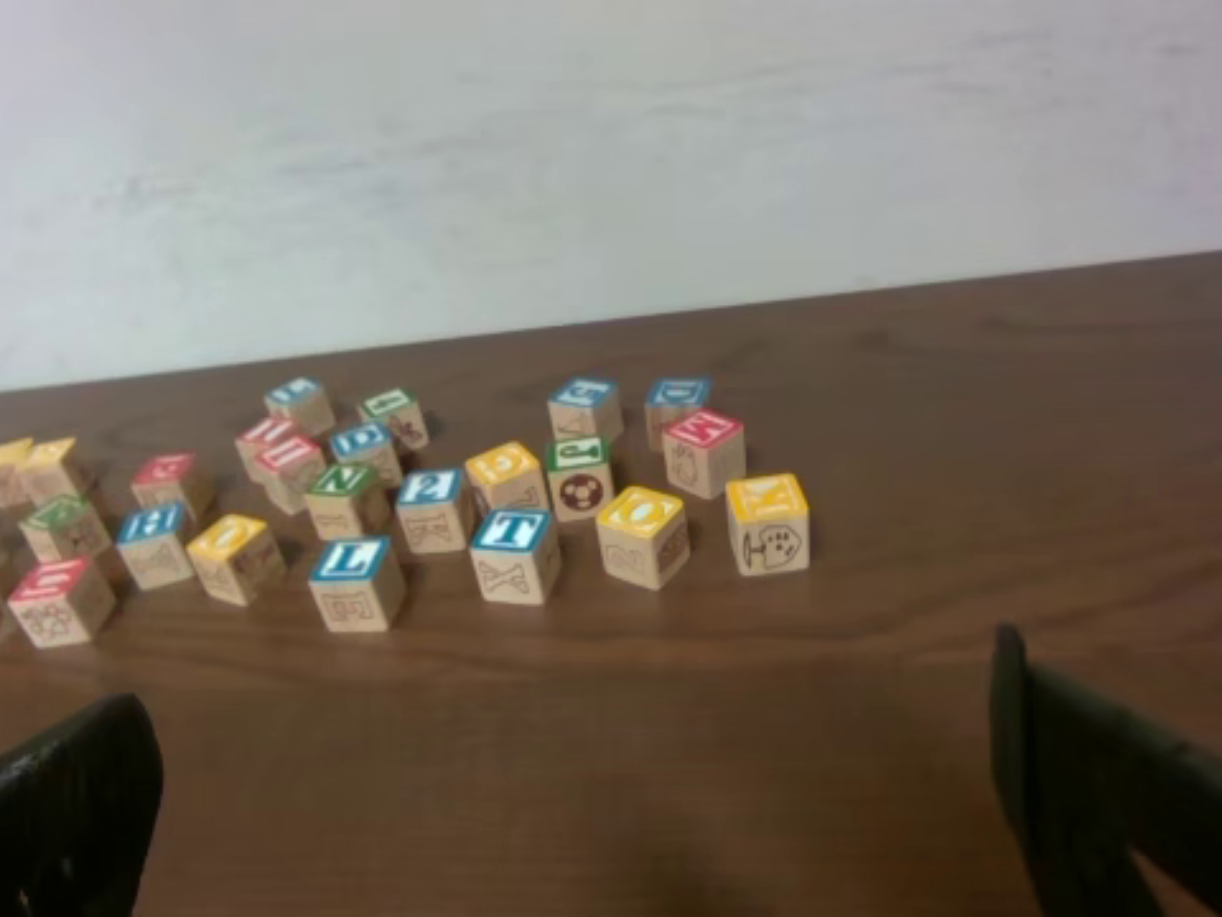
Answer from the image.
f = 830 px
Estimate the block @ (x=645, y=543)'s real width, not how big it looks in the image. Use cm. 3.9 centimeters
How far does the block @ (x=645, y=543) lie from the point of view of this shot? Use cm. 35.1 centimeters
